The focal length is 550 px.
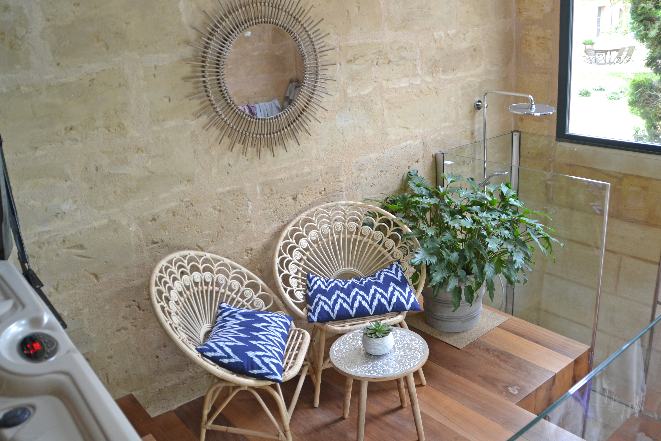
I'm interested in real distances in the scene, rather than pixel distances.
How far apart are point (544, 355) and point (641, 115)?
1413 millimetres

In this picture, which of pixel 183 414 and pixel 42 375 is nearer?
pixel 42 375

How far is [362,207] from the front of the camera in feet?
9.19

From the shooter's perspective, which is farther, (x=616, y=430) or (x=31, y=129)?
(x=31, y=129)

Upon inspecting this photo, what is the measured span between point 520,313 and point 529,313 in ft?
0.17

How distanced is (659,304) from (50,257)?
9.62 ft

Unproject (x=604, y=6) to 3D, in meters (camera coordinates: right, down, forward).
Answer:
(1.51, -1.17, 3.00)

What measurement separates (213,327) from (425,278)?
3.33 ft

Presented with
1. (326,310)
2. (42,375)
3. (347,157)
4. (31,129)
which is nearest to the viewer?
(42,375)

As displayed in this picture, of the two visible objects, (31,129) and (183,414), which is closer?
(31,129)

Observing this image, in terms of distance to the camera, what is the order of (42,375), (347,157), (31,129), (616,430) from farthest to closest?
(347,157)
(31,129)
(616,430)
(42,375)

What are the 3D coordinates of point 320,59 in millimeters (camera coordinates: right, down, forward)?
(-48, -779, 2638)

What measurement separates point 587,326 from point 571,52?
63.0 inches

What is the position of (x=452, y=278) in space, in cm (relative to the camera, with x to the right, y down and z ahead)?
(56, 27, 253)

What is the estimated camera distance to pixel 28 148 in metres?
1.94

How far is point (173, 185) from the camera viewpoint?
7.57ft

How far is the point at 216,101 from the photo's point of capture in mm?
2340

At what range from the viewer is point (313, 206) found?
2.79 metres

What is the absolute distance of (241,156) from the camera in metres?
2.47

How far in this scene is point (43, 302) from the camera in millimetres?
1306

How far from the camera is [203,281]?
7.63ft

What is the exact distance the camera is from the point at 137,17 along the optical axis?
2086 mm

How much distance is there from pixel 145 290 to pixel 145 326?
0.16 metres
